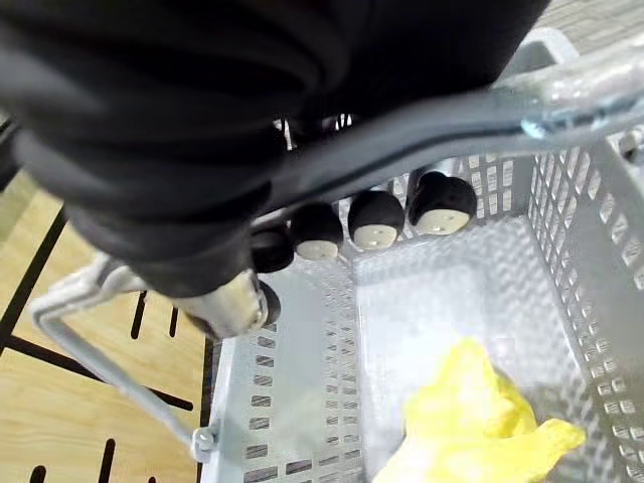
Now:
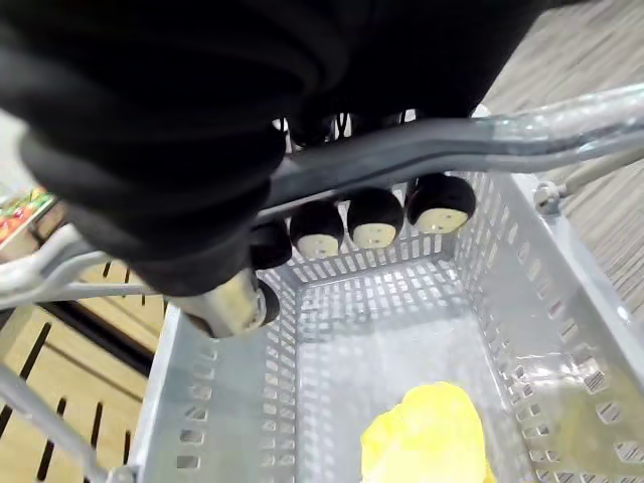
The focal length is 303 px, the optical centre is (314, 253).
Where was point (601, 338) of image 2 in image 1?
out of view
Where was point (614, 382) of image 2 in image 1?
out of view
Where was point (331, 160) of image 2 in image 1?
moved
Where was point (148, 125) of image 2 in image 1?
on the gripper
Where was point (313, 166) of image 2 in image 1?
moved
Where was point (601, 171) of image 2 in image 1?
out of view
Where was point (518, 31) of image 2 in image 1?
on the gripper
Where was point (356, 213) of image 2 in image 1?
on the gripper
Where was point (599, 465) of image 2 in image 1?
out of view
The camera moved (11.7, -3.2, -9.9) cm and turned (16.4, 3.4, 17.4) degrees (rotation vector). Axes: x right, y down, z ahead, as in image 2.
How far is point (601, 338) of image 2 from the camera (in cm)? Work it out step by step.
Match in image 1: out of view, so can't triangulate
Estimated depth ≈ 12.9 cm
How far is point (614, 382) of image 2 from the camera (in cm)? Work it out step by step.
Match in image 1: out of view, so can't triangulate
Estimated depth ≈ 12.5 cm
